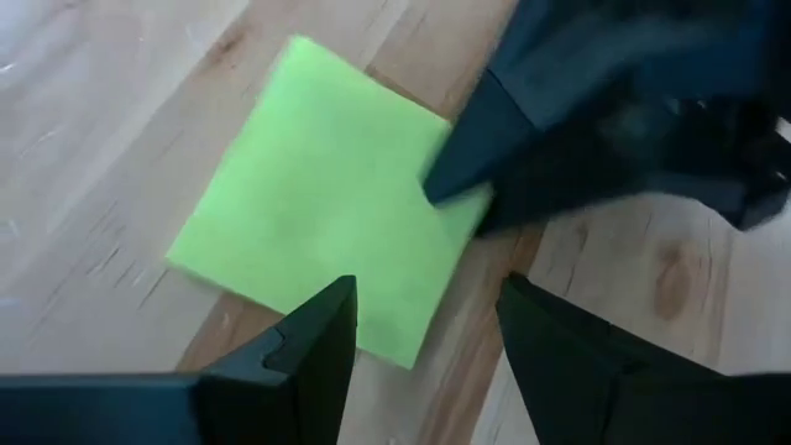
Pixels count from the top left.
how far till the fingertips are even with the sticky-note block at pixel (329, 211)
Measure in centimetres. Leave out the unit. 2.0
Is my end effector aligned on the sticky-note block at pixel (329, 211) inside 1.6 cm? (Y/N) N
